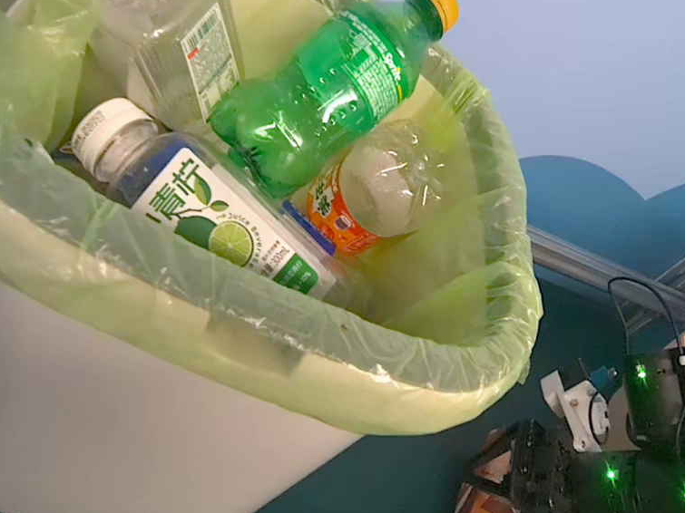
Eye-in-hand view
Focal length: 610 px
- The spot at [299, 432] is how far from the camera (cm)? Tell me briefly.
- Seen from the camera, the spot at [299, 432] lies at a depth of 29 cm.
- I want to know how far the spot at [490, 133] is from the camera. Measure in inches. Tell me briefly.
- The range from the camera to the spot at [490, 133] is 14 in.
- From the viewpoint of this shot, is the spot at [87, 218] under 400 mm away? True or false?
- True
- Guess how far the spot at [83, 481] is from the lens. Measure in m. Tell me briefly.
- The spot at [83, 481] appears at a camera distance of 0.34 m.
